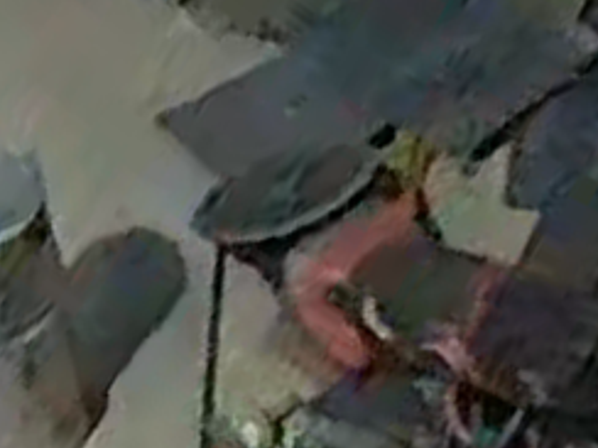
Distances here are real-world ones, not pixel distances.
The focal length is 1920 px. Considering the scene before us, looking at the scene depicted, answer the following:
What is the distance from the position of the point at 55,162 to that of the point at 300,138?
0.135 m

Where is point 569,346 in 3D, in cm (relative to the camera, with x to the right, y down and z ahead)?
(12.4, 5.6, 88.8)

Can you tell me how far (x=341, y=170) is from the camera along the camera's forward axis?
3.264 ft

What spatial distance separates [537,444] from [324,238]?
15.2 centimetres

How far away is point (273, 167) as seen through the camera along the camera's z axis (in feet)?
3.282

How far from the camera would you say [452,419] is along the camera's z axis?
89.8 centimetres

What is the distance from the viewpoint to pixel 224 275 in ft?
3.196

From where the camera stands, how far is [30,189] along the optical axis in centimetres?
80.6

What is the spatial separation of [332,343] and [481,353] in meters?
0.078

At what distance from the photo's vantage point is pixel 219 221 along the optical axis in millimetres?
974

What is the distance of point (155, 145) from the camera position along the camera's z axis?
1.023 metres

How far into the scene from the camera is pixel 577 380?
2.883 feet

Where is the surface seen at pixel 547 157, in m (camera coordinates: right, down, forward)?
(0.127, -0.034, 0.982)

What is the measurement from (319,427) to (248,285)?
82 millimetres

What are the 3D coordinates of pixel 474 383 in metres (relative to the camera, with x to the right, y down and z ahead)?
(0.080, 0.073, 0.884)

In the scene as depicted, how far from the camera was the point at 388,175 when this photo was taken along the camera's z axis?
3.277 ft

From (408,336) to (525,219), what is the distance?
0.108m
